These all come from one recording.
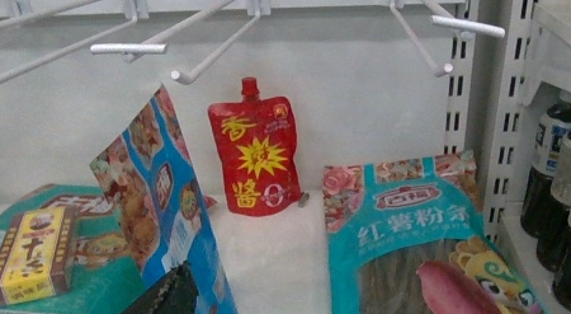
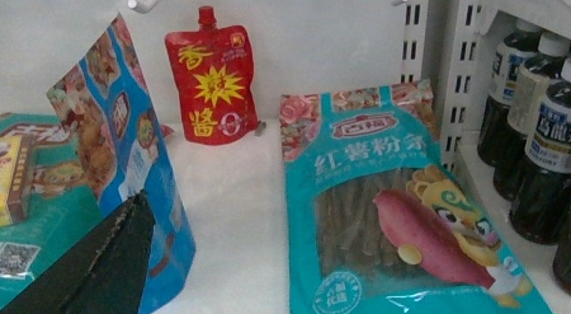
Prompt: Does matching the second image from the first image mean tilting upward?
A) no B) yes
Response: A) no

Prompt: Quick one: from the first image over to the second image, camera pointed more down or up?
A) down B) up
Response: A) down

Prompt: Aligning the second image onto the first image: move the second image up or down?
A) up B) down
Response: B) down

